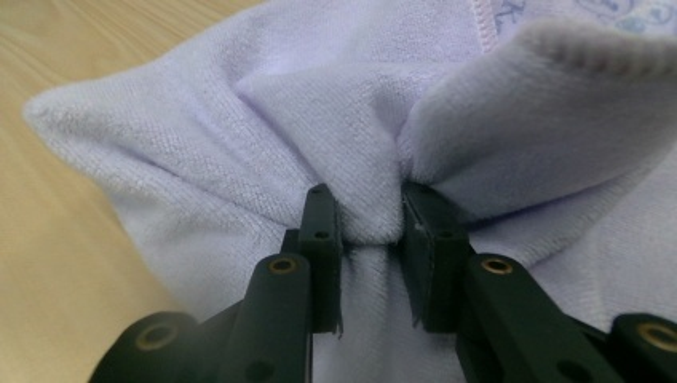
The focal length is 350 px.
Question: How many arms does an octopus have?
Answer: An octopus has eight arms.

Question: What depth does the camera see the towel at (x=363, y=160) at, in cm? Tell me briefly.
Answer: Somewhere near 9.7 centimetres.

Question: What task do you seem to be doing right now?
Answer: I seem to be grasping a piece of cloth, perhaps to pick it up or fold it.

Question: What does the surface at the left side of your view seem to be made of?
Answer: It seems to be made of light-coloured wood or a wood-look material.

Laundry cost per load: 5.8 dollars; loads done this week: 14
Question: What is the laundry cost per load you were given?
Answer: The laundry cost per load is 5.8 dollars.

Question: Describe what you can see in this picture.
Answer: A black two-fingered gripper is at a pale lavender towel bunched up on a light wood-grain surface.

